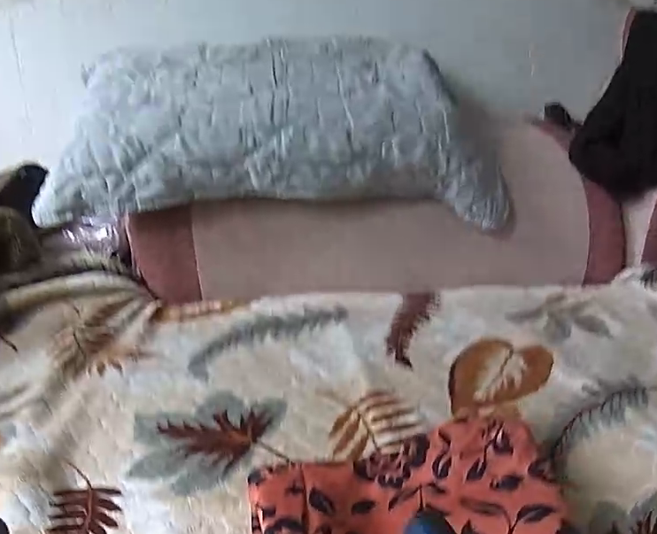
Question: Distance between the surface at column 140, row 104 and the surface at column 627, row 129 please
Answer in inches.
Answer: 31.0

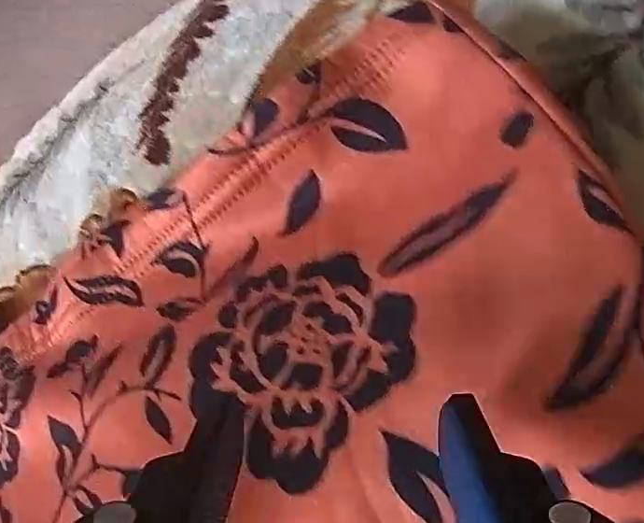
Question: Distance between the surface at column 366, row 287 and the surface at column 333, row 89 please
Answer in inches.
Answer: 2.9

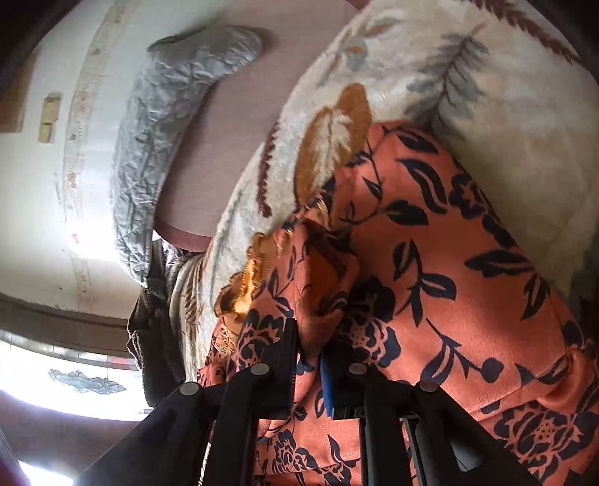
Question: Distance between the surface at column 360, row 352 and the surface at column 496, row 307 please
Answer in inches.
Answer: 3.4

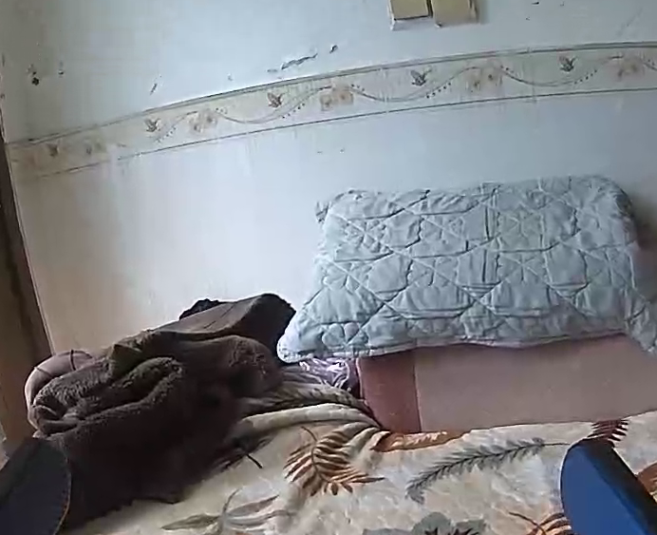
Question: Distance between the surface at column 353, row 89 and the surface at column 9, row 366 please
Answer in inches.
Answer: 40.3

